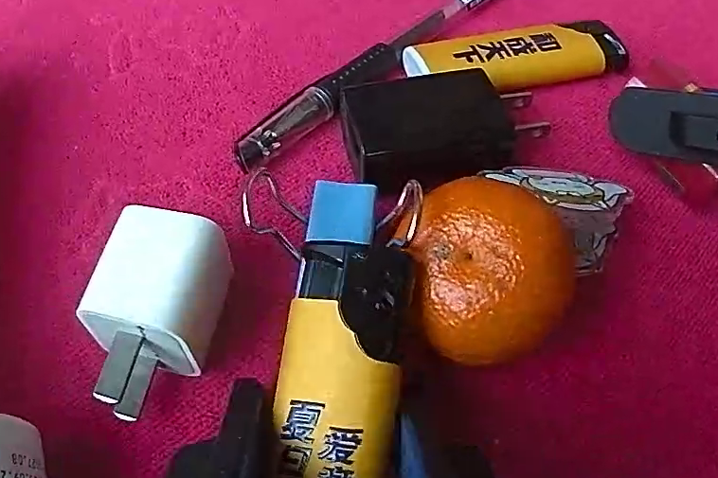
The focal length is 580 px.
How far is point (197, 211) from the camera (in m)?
0.158
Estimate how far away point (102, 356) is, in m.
0.135
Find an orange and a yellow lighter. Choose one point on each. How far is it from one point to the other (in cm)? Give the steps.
Orange: pixel (493, 254), depth ≈ 11.4 cm
Yellow lighter: pixel (340, 374), depth ≈ 10.4 cm
Gap across the image ≈ 3.8 cm
Depth gap = 11.4 - 10.4 = 1.0 cm
Straight-line distance = √(gap across the image² + depth gap²) = √(3.8² + 1.0²) = 3.9 cm
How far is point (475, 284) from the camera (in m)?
0.113
